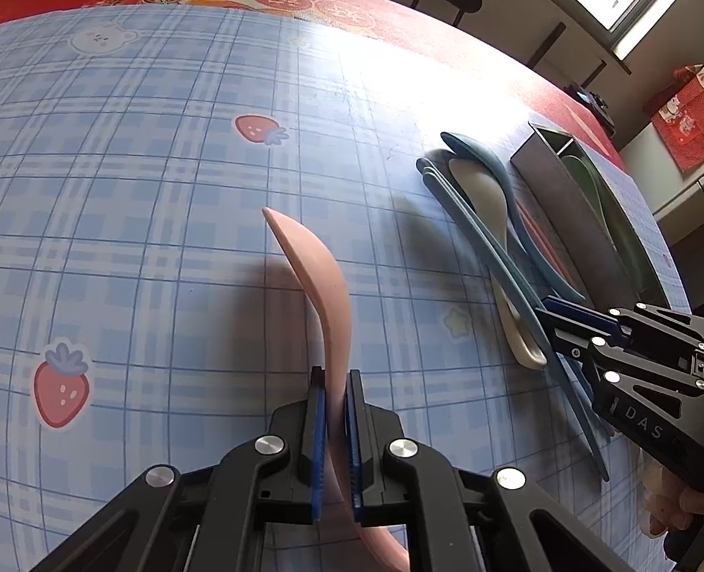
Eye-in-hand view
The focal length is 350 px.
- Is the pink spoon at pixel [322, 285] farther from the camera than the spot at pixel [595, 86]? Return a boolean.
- False
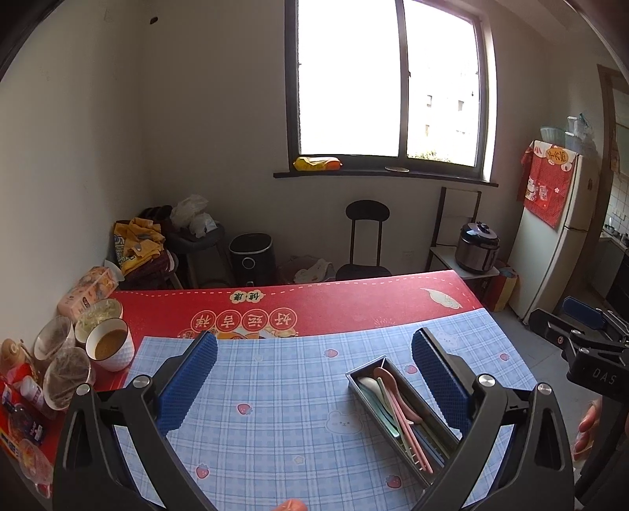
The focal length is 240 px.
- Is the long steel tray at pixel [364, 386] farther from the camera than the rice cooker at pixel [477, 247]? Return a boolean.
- False
